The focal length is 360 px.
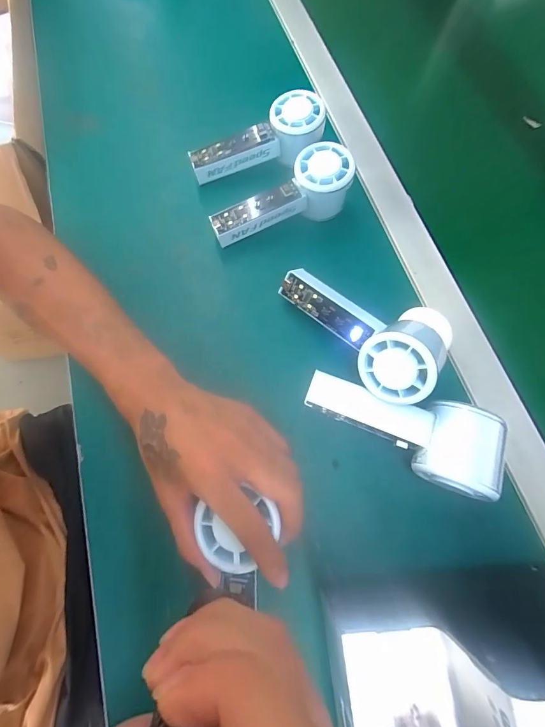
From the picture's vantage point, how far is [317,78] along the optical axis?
1.521 ft

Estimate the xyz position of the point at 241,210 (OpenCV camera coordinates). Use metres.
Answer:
(-0.033, -0.154, 0.336)

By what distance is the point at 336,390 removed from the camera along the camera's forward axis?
315mm

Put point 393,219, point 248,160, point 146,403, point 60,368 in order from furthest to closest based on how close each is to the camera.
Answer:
1. point 60,368
2. point 393,219
3. point 248,160
4. point 146,403

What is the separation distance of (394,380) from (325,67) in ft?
1.53

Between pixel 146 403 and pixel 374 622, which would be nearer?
pixel 374 622

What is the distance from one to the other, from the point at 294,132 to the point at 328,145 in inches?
1.75

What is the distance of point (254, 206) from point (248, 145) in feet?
0.26

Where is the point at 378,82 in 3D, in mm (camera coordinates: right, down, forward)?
(379, -1024, 1195)

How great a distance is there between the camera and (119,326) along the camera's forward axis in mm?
300

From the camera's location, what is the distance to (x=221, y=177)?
14.98 inches

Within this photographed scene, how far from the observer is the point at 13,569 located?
33.1 cm

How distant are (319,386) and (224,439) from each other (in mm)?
98

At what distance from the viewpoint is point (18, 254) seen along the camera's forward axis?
281 mm

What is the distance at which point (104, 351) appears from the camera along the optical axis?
282mm

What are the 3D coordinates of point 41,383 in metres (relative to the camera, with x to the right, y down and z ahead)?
(-0.735, 0.056, 1.089)

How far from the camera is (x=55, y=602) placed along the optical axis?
1.288ft

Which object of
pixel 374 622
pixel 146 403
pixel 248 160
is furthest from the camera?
pixel 248 160

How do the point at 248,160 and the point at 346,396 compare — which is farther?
the point at 248,160

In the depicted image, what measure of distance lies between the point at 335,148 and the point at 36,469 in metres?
0.48

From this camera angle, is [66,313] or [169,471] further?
[66,313]

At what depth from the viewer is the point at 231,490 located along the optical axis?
0.793 ft

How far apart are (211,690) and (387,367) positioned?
0.23 m
